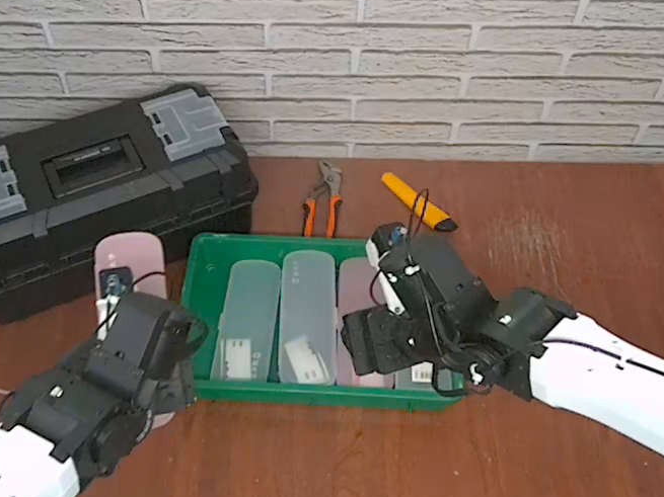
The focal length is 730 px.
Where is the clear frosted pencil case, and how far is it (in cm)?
(242, 351), 98.5 cm
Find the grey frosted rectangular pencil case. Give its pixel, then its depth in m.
(422, 374), 0.927 m
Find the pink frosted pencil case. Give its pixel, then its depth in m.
(144, 254), 0.830 m
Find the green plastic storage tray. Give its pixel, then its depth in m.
(206, 257), 1.069 m
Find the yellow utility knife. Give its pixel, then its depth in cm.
(433, 215), 115.4 cm
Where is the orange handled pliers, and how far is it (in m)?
(333, 176), 1.205 m
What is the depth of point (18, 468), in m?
0.500
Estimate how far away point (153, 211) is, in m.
0.975
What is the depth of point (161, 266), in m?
0.837
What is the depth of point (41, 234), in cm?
92.7
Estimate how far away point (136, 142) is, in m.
1.009
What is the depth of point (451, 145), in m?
1.249
